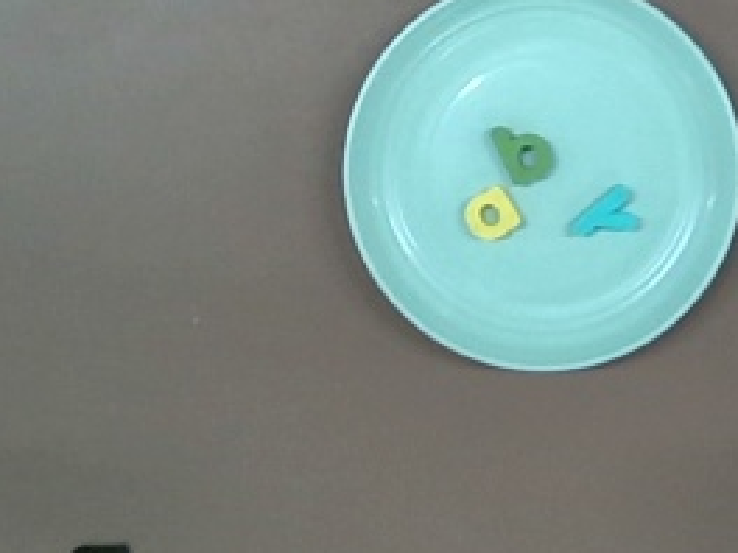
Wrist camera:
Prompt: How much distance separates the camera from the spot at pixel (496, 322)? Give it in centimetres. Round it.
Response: 56

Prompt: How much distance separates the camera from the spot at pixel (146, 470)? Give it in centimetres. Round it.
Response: 62

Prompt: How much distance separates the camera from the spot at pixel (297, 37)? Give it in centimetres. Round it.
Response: 57

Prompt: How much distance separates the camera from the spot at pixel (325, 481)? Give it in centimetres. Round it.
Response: 60

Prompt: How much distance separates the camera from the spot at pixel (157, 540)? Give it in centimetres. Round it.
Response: 63

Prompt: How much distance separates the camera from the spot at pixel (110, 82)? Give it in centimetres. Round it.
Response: 59

